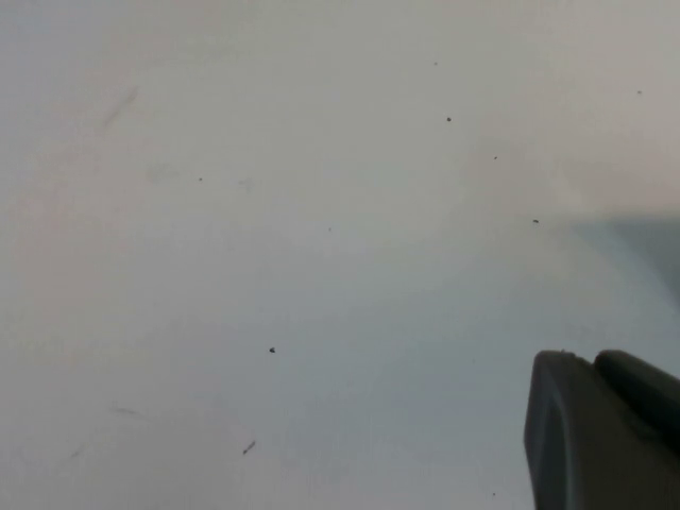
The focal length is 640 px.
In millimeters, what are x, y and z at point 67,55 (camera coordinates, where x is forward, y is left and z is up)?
(449, 186, 144)

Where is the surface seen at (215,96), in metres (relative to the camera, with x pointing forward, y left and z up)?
(0.413, 0.078, 0.108)

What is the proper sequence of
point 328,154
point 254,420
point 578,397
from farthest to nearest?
point 328,154 > point 254,420 > point 578,397

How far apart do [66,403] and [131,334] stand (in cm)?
4.0

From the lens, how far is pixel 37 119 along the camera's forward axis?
1.321 ft

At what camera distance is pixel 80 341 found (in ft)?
0.968

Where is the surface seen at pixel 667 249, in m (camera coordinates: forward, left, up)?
(0.305, -0.157, 0.007)

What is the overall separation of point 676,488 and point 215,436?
0.211 meters

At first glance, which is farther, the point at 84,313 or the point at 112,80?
the point at 112,80

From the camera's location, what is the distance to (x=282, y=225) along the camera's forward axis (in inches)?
13.15

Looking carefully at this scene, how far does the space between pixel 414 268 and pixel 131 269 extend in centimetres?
14.0

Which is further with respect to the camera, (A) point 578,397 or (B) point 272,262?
(B) point 272,262

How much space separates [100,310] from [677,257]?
27.2cm

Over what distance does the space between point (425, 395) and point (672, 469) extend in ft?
0.622

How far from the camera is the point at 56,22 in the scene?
484mm

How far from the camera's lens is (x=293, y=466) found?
0.799ft

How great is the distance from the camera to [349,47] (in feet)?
1.481

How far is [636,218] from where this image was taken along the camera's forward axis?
321mm

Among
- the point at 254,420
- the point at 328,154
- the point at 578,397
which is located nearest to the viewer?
the point at 578,397

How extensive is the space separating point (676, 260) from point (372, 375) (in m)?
0.154

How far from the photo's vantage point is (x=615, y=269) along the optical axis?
300 millimetres

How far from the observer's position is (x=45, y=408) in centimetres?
27.3

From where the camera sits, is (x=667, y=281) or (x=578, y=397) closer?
(x=578, y=397)
